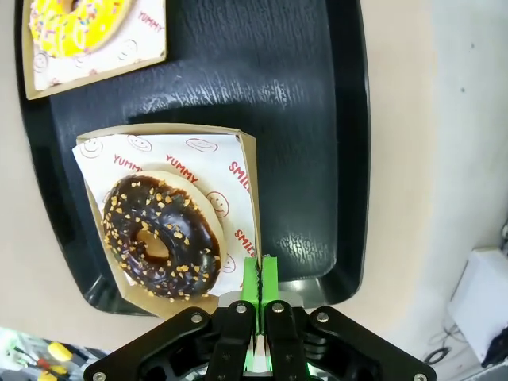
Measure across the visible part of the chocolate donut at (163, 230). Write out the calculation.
True size: about 9.0 cm
Opposite edges: (115, 184), (214, 283)
Apparent size = sqrt((214 - 115)^2 + (283 - 184)^2) = 140 px
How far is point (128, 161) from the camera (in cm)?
17.0
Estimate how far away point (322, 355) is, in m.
0.100
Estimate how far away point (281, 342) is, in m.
0.089
